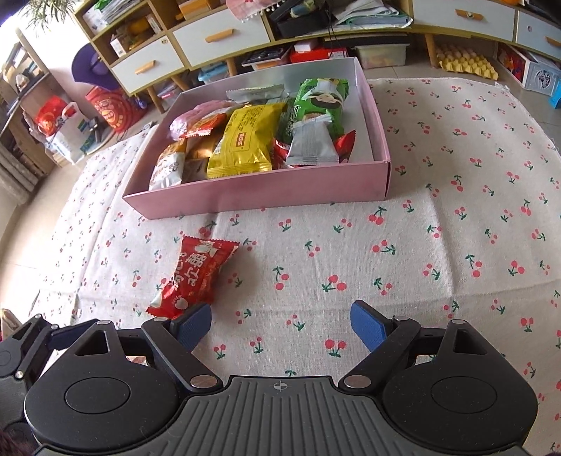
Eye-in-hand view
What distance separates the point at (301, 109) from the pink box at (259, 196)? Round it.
~9 cm
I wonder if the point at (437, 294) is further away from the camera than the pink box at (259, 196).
no
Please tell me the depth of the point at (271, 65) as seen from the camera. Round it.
~89 cm
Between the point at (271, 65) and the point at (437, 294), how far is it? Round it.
~106 cm
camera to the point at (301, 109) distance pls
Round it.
~22 cm
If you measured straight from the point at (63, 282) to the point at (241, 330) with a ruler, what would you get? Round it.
~30 cm
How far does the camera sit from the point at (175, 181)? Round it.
~23 cm
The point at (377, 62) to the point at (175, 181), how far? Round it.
~101 cm
